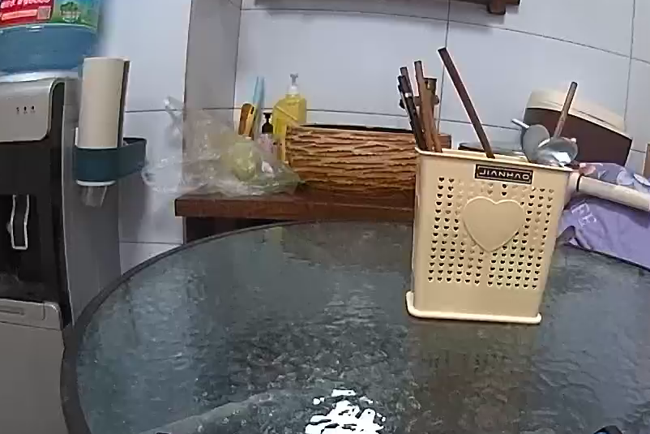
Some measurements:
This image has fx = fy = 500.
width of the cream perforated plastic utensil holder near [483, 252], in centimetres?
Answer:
about 13.6 cm
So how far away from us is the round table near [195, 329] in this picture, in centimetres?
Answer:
about 41.1 cm
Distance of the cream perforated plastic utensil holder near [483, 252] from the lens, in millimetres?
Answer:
about 454 mm
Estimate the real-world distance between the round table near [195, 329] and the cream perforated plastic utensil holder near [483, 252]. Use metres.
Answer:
about 0.268 m
